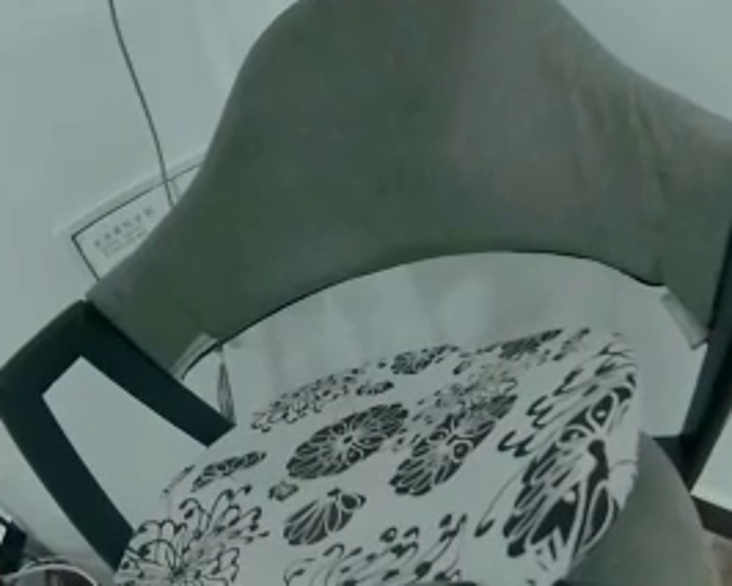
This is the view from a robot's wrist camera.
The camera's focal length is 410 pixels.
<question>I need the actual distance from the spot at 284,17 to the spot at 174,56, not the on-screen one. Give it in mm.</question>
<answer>Roughly 369 mm.</answer>
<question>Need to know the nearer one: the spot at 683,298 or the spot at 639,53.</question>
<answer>The spot at 683,298.</answer>
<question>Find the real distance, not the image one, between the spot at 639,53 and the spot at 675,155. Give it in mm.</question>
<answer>Roughly 174 mm.</answer>
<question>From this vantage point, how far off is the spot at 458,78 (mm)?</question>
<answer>Roughly 318 mm.</answer>
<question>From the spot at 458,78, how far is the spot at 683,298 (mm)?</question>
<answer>Roughly 239 mm.</answer>
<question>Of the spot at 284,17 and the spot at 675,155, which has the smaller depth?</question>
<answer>The spot at 675,155.</answer>
